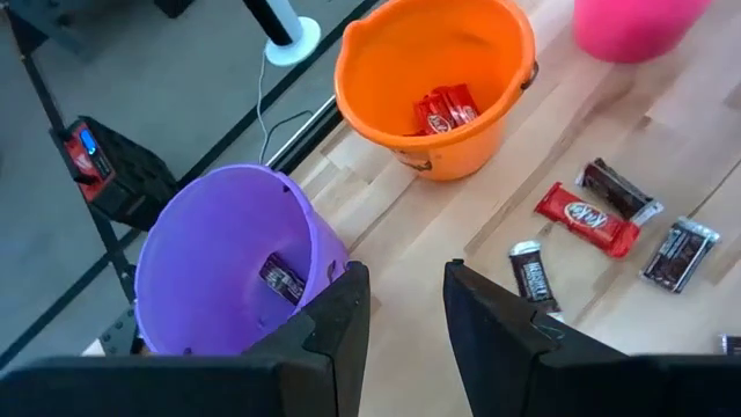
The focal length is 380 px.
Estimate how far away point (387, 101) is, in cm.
39.6
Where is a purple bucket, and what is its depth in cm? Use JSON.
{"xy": [240, 218], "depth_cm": 39.0}
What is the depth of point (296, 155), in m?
0.473
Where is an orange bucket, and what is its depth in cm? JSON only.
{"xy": [428, 44], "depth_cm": 38.1}
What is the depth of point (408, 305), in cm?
37.8
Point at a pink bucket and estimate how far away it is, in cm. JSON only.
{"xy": [629, 30], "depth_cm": 35.5}
